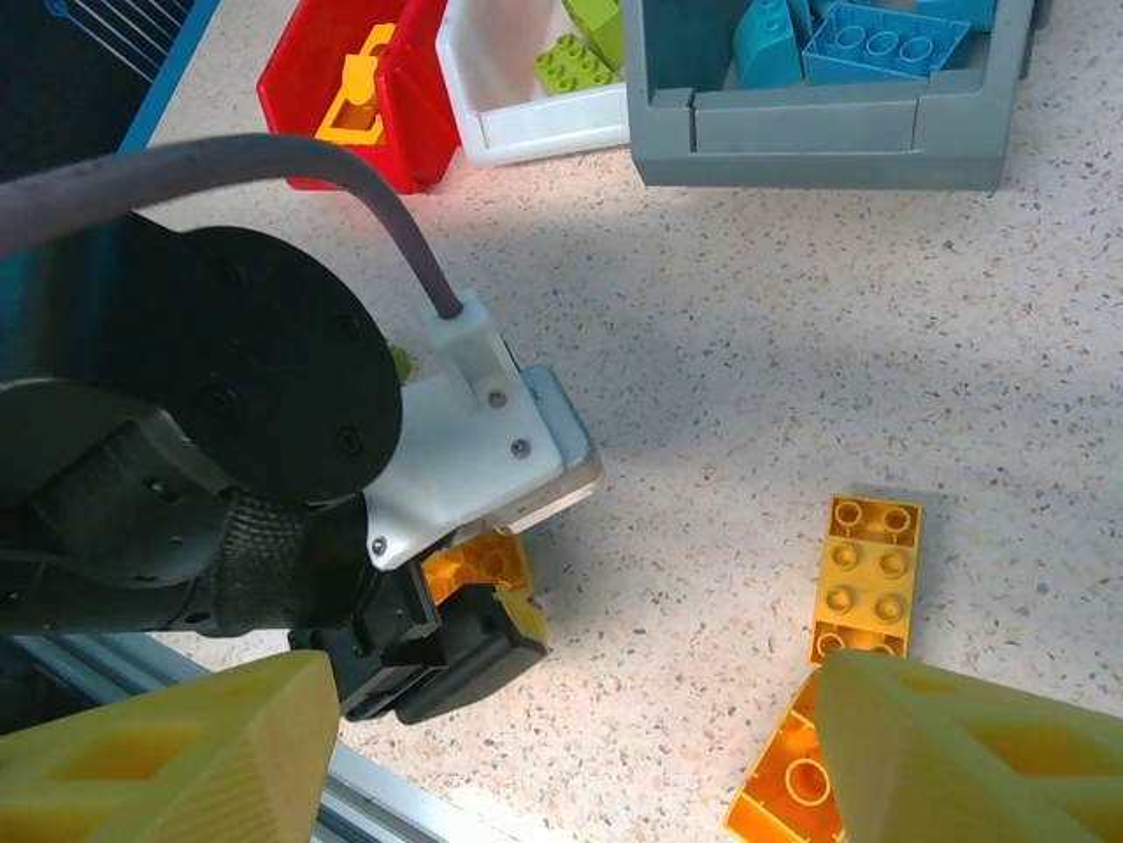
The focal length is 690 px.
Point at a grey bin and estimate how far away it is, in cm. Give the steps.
Location: (937, 132)
Endpoints: (629, 95), (1015, 95)
Apparent size = 1015 - 629 = 386 px
True size ≈ 15.0 cm
Depth = focal length * true size / apparent size = 690 * 15.0 / 386 = 26.8 cm
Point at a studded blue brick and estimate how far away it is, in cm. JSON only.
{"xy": [765, 51], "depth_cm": 33.2}
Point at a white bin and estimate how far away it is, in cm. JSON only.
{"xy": [488, 39], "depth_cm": 39.5}
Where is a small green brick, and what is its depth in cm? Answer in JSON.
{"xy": [567, 69], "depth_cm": 40.1}
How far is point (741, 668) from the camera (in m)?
0.270
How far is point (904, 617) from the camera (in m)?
0.233
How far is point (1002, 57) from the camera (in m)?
0.233
